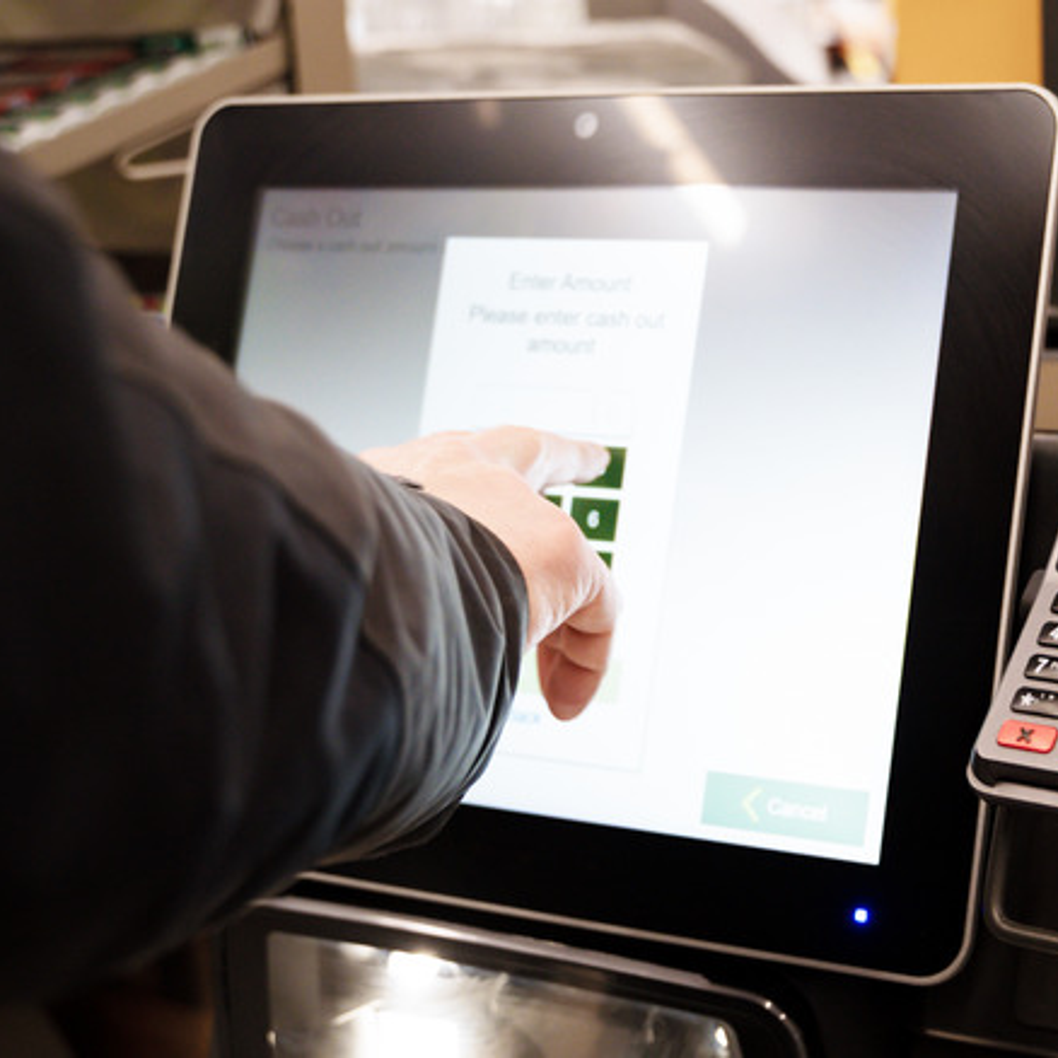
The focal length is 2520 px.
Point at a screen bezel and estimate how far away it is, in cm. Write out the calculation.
Location: (952, 501)
Endpoints: (612, 102), (902, 979)
Size in the image = sqrt((902 - 612)^2 + (979 - 102)^2) = 924 px
Physical size: about 31.5 cm
Depth = focal length * physical size / size in the image = 2520 * 31.5 / 924 = 85.9 cm
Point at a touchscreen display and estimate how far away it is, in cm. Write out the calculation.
Location: (699, 469)
Endpoints: (264, 194), (902, 658)
Size in the image = sqrt((902 - 264)^2 + (658 - 194)^2) = 789 px
Physical size: about 27.5 cm
Depth = focal length * physical size / size in the image = 2520 * 27.5 / 789 = 87.8 cm
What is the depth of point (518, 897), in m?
0.890
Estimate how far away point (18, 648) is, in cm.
51.8
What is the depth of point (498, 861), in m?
0.895
